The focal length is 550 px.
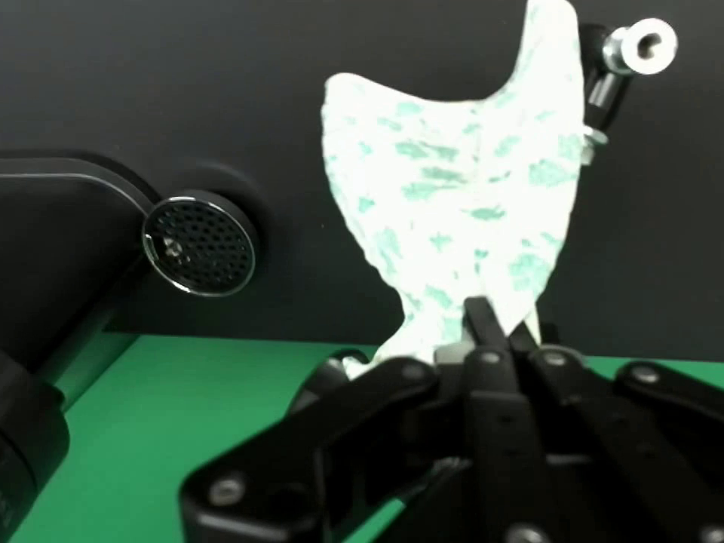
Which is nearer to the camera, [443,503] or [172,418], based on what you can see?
[443,503]

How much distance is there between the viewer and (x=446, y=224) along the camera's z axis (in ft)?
0.575

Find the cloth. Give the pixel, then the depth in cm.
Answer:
[449,189], 17.8 cm

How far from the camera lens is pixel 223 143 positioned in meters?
0.426

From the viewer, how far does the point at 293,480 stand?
8.9cm

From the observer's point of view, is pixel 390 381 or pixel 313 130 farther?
pixel 313 130

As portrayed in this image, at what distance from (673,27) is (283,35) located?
24.9 cm

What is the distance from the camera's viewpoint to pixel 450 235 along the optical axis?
0.573ft

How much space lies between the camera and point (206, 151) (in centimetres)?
43.2

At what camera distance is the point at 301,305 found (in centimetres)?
50.3

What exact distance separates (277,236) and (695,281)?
0.344m

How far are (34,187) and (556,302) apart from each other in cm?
43.0

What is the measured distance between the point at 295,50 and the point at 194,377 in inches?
20.72

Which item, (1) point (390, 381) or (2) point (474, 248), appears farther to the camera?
(2) point (474, 248)

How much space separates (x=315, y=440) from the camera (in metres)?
0.098

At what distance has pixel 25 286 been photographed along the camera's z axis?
0.353 metres

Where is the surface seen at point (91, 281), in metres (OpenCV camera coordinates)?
(-0.186, 0.007, 0.394)

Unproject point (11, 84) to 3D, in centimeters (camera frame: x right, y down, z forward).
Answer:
(-25.7, -13.8, 42.4)
